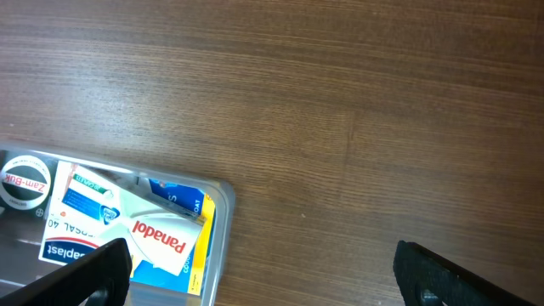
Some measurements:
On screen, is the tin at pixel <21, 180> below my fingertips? No.
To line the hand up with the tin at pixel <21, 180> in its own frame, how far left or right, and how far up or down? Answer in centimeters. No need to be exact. Aligning the claw with the tin at pixel <21, 180> in the gripper's frame takes 25 centimeters to the left and 7 centimeters down.
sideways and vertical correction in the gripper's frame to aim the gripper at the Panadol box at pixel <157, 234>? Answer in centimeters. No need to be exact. Move 10 centimeters to the left and 9 centimeters down.
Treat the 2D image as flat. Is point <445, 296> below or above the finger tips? Point <445, 296> appears below the finger tips in the 2D image.
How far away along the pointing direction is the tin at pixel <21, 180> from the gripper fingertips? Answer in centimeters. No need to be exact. 17 centimeters along the approach axis.
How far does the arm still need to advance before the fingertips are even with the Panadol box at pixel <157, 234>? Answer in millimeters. 114 millimeters along the approach axis.
